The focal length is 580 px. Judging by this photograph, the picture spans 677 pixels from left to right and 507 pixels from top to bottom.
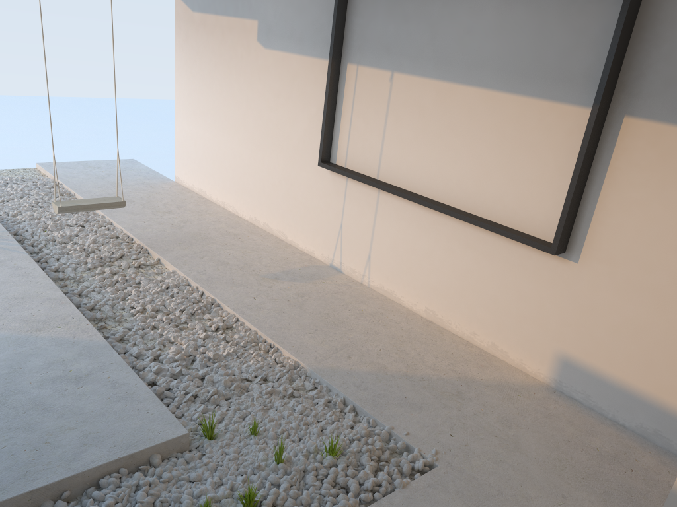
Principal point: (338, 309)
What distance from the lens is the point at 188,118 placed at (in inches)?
227

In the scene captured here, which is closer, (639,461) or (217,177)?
(639,461)

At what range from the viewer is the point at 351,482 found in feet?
7.83

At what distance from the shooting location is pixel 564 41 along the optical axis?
2832 mm

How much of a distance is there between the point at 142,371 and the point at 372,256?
189cm

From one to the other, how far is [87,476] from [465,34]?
9.53 ft

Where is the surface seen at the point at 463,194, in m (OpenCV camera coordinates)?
(0.74, -0.68, 3.46)

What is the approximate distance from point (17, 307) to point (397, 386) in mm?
2158

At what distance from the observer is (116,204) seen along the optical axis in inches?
163

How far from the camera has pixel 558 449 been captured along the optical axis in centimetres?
277

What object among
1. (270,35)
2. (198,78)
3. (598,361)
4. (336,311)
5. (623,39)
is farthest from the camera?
(198,78)

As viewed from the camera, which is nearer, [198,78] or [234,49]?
[234,49]

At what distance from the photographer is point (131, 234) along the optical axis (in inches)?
184

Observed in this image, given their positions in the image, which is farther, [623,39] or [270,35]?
[270,35]

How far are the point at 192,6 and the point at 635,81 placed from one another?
13.6 feet

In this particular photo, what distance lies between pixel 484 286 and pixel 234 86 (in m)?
2.97

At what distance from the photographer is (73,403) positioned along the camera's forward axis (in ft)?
8.40

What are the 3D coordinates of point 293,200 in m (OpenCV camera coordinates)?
(-0.36, -0.88, 4.75)

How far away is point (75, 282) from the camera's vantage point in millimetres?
3889

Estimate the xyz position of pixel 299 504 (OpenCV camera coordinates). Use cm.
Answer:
(-15, 77, 229)

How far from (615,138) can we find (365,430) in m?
1.82

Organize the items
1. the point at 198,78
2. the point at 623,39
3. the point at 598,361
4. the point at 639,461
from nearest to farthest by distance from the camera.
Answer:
the point at 623,39
the point at 639,461
the point at 598,361
the point at 198,78

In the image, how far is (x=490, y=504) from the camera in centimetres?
239
